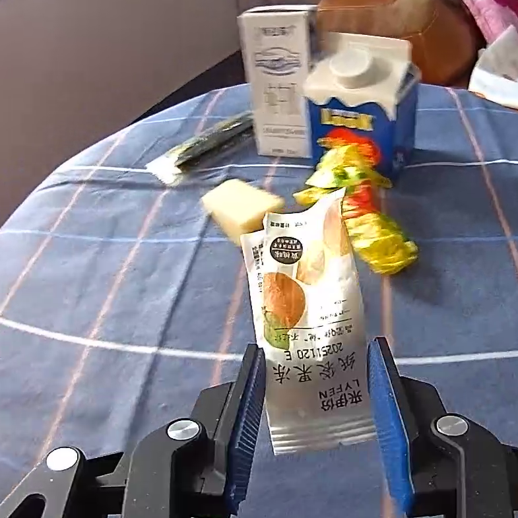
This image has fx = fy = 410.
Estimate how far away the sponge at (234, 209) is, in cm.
26.8
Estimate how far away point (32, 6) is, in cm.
97.8
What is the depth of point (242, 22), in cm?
27.8
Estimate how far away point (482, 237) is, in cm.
26.4
